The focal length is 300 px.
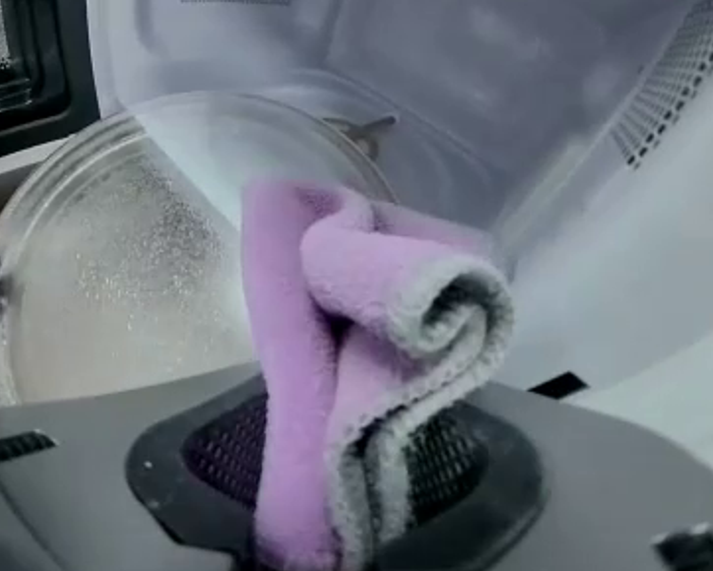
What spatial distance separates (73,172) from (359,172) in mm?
181

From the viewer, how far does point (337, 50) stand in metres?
0.295

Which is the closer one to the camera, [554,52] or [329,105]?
[554,52]

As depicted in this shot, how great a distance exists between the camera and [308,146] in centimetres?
16.1

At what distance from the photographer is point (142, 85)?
0.167 metres

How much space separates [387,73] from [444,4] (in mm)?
103

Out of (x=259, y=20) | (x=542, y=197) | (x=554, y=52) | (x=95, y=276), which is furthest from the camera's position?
(x=259, y=20)

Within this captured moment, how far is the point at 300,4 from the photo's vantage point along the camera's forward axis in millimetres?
234

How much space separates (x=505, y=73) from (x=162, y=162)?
0.300 meters

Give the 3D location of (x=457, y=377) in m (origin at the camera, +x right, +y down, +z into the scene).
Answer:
(0.025, 0.023, 0.074)

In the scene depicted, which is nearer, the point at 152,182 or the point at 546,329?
the point at 546,329

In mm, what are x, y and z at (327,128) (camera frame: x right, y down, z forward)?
(-17, -92, 159)

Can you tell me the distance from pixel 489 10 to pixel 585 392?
1.000ft

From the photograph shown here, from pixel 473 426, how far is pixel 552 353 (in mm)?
30

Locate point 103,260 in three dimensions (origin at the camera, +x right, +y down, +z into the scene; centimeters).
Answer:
(-13.9, -0.7, 13.5)

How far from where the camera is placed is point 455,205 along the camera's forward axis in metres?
0.238

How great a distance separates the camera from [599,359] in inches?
2.73

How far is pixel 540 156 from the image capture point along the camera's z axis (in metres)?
0.246

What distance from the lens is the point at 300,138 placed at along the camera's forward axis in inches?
6.32

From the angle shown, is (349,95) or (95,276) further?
(349,95)

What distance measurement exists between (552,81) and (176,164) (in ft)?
1.010

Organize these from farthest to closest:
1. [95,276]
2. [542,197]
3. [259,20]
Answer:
1. [259,20]
2. [95,276]
3. [542,197]

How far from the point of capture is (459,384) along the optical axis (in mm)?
75
